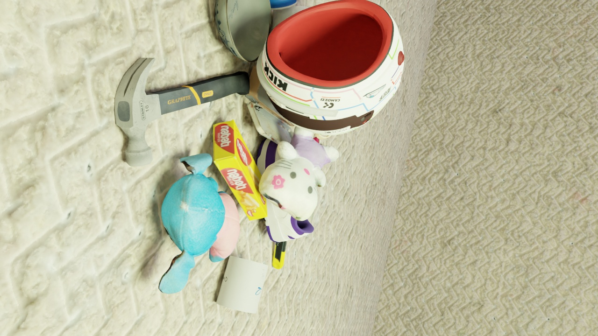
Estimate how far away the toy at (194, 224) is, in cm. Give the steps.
Edge pixels: (182, 157), (178, 292)
Real size: about 22.1 cm
Size in the image = sqrt((182 - 178)^2 + (292 - 157)^2) = 135 px
Focal length: about 430 px
Depth = focal length * real size / size in the image = 430 * 22.1 / 135 = 70.4 cm
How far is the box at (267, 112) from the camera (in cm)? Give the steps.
Edge pixels: (249, 74), (291, 140)
Real size: about 16.9 cm
Size in the image = sqrt((291 - 249)^2 + (140 - 74)^2) = 78 px
Depth = focal length * real size / size in the image = 430 * 16.9 / 78 = 93.2 cm
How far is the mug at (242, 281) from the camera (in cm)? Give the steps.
Edge pixels: (248, 259), (235, 310)
Real size: about 10.9 cm
Size in the image = sqrt((248 - 235)^2 + (310 - 259)^2) = 53 px
Depth = focal length * real size / size in the image = 430 * 10.9 / 53 = 88.4 cm
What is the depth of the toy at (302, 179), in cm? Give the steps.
Edge pixels: (312, 132), (275, 205)
Real size: about 16.7 cm
Size in the image = sqrt((312 - 275)^2 + (205 - 132)^2) = 82 px
Depth = focal length * real size / size in the image = 430 * 16.7 / 82 = 87.6 cm
